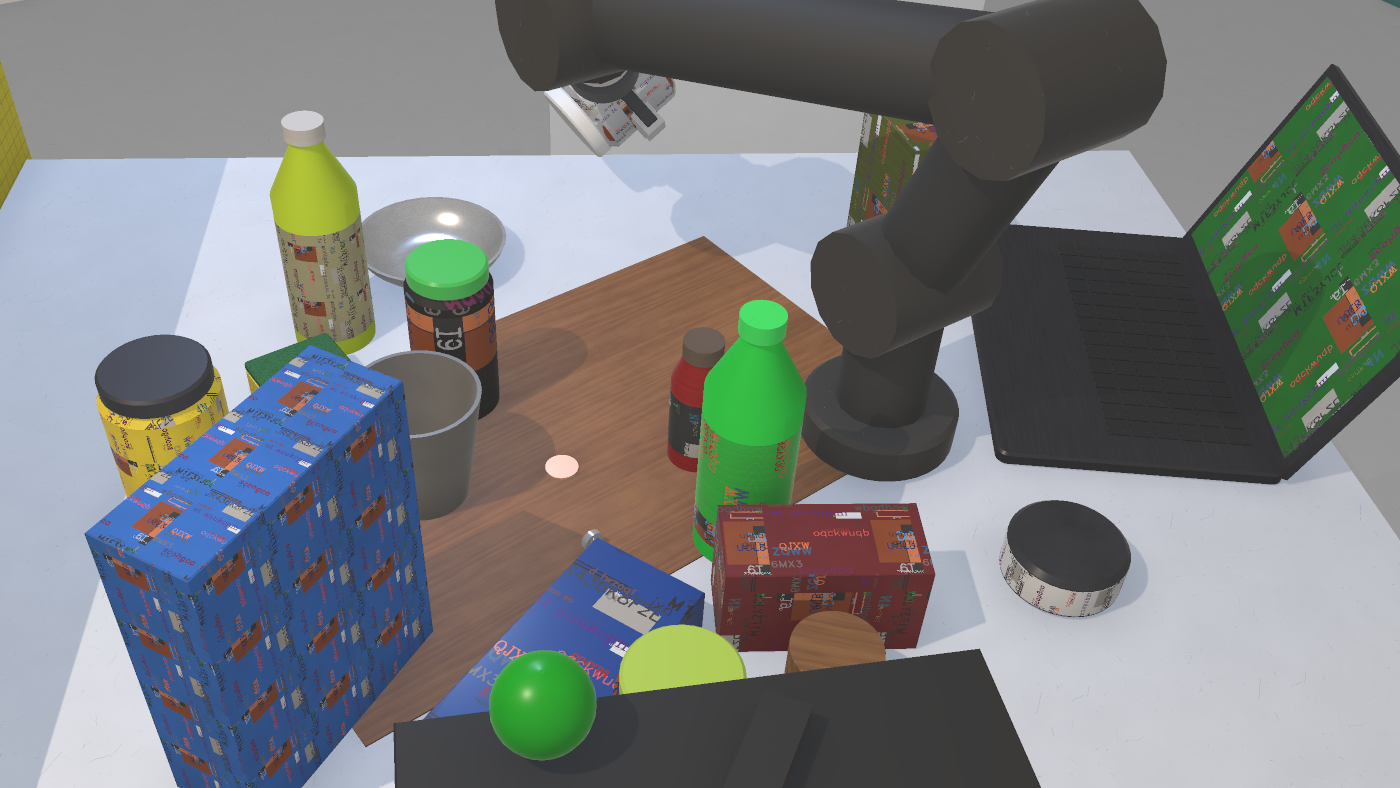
1. Which has the larger distance to the camera, the can near [1064, 558] or the box near [272, 575]?
The can, by depth.
2. Depth estimate for the bowl near [423, 226], please.
Depth: 1.185 metres.
3. How long would a straight line from point [1347, 371] to the bowl near [423, 226] be?
approx 0.776 metres
4. Let me know the depth of the bottle near [749, 422].
Close to 0.816 metres.
5. Need the farther of point [459, 316] and point [1102, 131] from the camera.
Probably point [459, 316].
6. How far from the camera would you say point [206, 292] is?
It's 1.110 metres away.
7. Does point [373, 69] fall at a range of less than 4 metres from the camera? Answer yes or no.
yes
